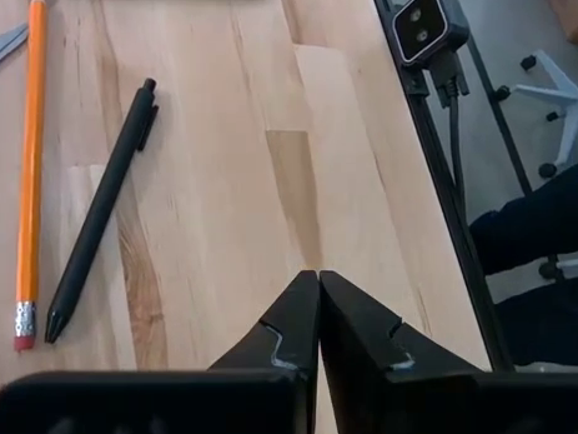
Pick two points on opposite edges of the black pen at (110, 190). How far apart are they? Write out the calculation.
True span: about 14.3 cm
Edges: (49, 341), (155, 82)
Span in the image = sqrt((155 - 49)^2 + (341 - 82)^2) = 280 px
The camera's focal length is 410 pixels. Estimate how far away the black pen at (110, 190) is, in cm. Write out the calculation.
Depth = focal length * true span / span in the image = 410 * 14.3 / 280 = 20.9 cm
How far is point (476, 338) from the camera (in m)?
0.282
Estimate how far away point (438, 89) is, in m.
0.316
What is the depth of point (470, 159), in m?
1.664
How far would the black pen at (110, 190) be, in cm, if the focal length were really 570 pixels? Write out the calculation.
Depth = focal length * true span / span in the image = 570 * 14.3 / 280 = 29.1 cm
